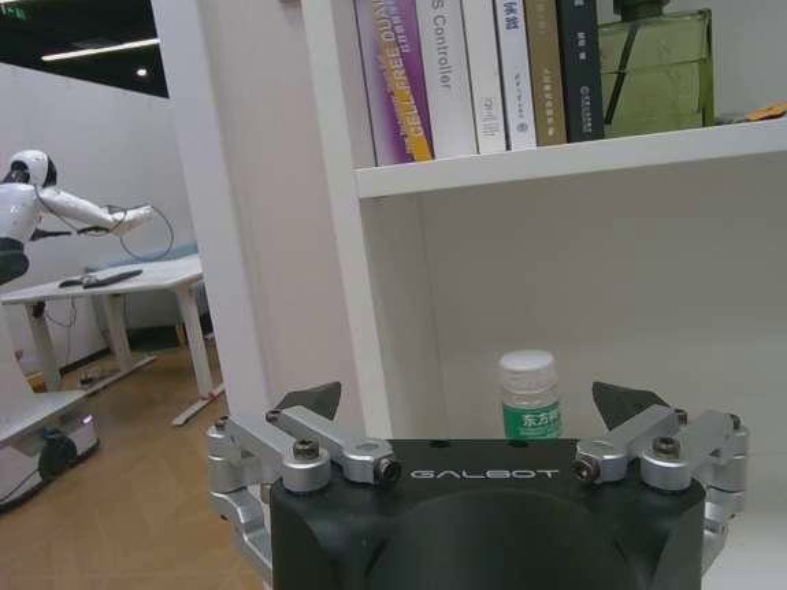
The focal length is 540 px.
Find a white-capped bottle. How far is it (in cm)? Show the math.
Position in the image: (530, 396)
Opposite edges: (502, 396), (558, 392)
Apparent size = √((558 − 502)² + (396 − 392)²) = 56 px
Actual size ≈ 3.9 cm
Depth = focal length × actual size ÷ apparent size = 540 × 3.9 ÷ 56 = 37.6 cm
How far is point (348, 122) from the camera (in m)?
0.33
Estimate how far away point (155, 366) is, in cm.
377.4
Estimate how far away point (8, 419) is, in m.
2.15
